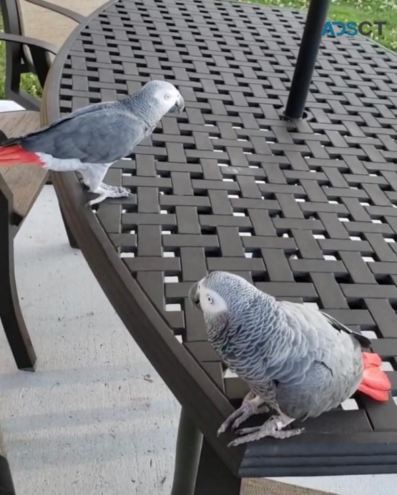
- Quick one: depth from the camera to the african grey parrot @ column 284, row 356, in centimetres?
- 86.0 cm
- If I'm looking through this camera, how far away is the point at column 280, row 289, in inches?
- 41.5 in
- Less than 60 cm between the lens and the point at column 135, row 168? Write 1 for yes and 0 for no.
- 0
